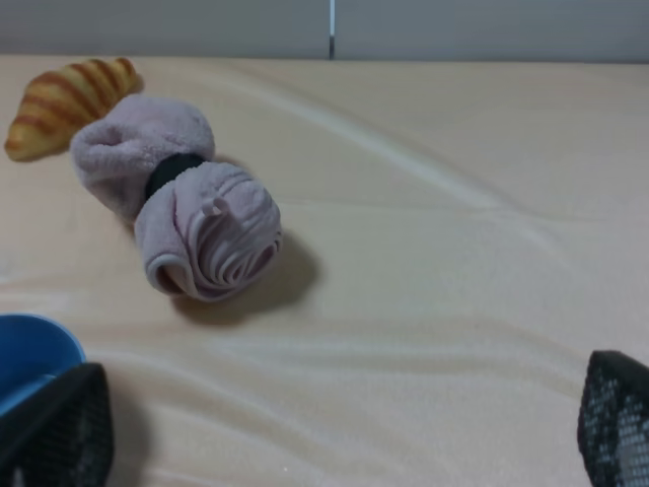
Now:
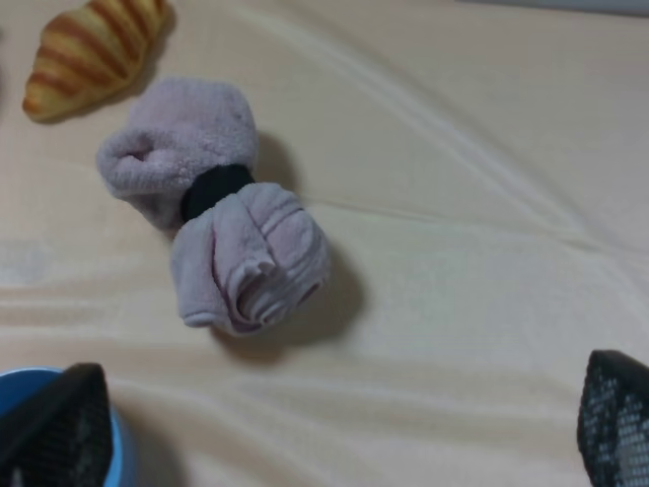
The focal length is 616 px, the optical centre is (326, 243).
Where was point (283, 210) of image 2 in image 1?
[237, 178]
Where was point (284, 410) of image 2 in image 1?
[246, 365]
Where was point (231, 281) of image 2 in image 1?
[191, 228]
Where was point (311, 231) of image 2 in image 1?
[263, 193]
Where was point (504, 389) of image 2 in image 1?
[451, 331]
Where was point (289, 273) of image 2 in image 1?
[244, 224]
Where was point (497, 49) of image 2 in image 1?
[416, 89]
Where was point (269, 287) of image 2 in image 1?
[226, 237]
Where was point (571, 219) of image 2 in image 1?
[494, 200]
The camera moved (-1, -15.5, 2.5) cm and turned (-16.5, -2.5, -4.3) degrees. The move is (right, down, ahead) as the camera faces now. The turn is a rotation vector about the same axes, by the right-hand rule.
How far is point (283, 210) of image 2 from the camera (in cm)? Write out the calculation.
Match in image 1: (237, 178)
Lens distortion: small
With the camera's turn undone = (237, 178) rotated by (16.5, 2.5, 4.3) degrees = (271, -18)
Shift in y = -18 - 210 = -228 px
Pixels from centre = -18 - 243 = -261 px
Depth = (focal length × move down - pixels from centre × move ahead) / shift = (616 × (-15.5) - (-261) × 2.5) / (-228) = (-9548 - (-652.5)) / (-228) = -8895.5 / (-228) = 39.0 cm
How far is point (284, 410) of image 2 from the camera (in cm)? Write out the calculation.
Match in image 1: (246, 365)
Lens distortion: small
With the camera's turn undone = (246, 365) rotated by (16.5, 2.5, 4.3) degrees = (272, 181)
Shift in y = 181 - 410 = -229 px
Pixels from centre = 181 - 243 = -62 px
Depth = (focal length × move down - pixels from centre × move ahead) / shift = (616 × (-15.5) - (-62) × 2.5) / (-229) = (-9548 - (-155)) / (-229) = -9393 / (-229) = 41.0 cm
